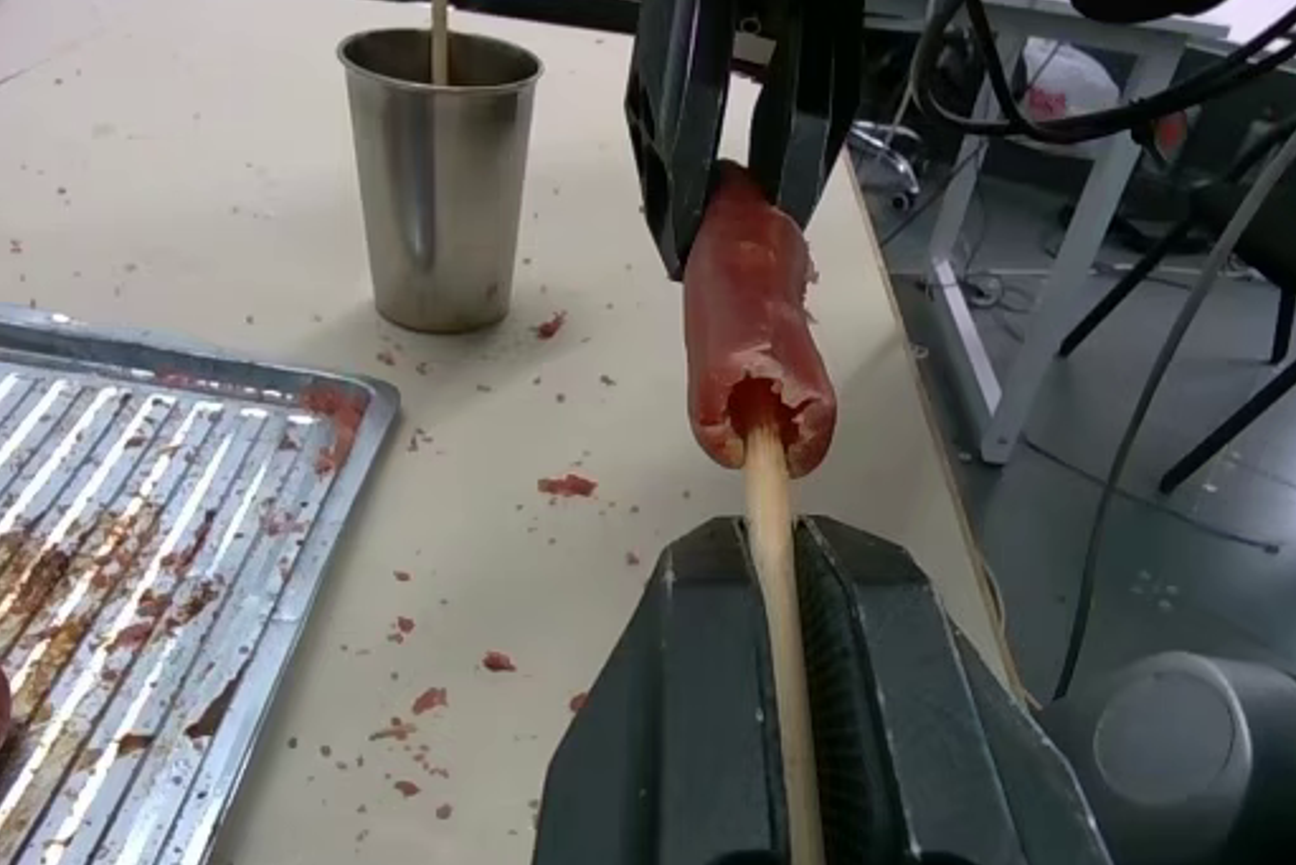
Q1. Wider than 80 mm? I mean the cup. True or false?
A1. False.

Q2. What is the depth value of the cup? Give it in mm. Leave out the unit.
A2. 300

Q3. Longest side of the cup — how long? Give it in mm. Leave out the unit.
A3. 79

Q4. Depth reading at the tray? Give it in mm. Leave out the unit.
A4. 241

